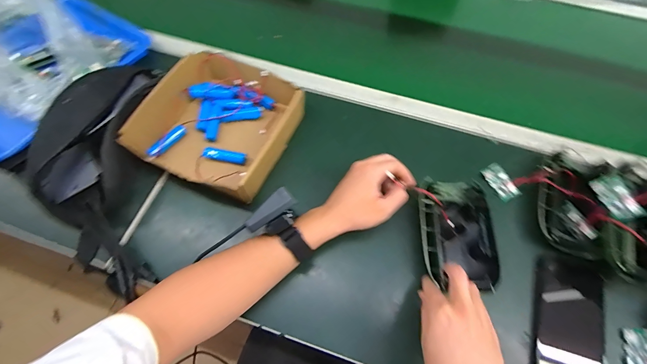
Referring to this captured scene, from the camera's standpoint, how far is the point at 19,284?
3.530ft

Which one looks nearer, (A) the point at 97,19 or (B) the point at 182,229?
(B) the point at 182,229

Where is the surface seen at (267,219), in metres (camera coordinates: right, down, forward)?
(-0.070, 0.047, 0.380)

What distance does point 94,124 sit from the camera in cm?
47.0

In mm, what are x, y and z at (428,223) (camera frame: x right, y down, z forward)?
(146, 58, 423)

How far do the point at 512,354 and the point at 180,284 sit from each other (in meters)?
0.434

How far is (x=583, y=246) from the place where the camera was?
16.41 inches

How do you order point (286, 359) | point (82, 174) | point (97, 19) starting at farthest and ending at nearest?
point (97, 19), point (286, 359), point (82, 174)

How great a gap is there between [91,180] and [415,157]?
1.762ft

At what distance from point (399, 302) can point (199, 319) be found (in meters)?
0.261

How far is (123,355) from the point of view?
0.279 metres

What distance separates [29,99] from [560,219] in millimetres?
836

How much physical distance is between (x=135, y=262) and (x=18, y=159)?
0.276m

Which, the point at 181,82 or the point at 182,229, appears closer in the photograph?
the point at 182,229

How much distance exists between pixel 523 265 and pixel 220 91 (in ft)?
1.824

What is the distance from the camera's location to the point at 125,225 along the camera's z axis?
0.457 metres

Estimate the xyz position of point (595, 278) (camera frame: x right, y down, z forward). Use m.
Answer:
(0.379, 0.135, 0.425)

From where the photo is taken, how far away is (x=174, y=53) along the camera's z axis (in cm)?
61.9

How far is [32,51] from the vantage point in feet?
1.884

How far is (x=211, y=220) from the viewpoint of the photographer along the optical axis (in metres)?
0.458

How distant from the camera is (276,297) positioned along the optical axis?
43.5 centimetres

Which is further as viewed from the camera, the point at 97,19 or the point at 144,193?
the point at 97,19

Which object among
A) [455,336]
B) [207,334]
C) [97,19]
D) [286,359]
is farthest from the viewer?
[97,19]
